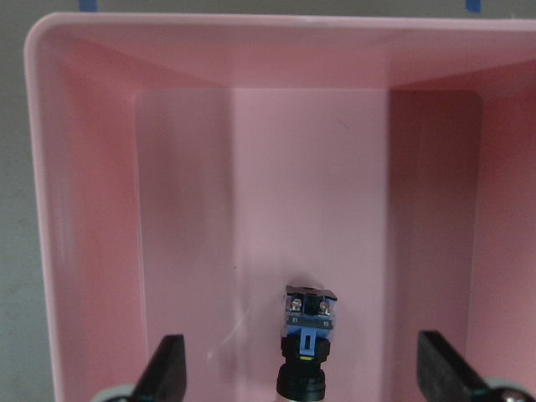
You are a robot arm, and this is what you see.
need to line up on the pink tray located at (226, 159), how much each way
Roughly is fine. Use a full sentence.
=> To line the gripper up with the pink tray, it should move 39 millimeters to the left and 76 millimeters up.
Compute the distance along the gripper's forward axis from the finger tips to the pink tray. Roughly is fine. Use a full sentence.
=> The forward offset of the pink tray from the gripper's fingertips along the gripper's axis is 87 millimeters.
